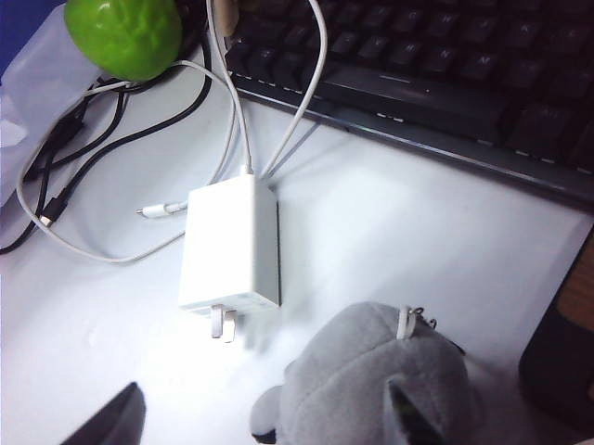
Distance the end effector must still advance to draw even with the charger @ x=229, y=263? 0.102 meters
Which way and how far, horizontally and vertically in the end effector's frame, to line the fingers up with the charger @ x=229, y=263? left by 0.029 meters, down by 0.044 meters
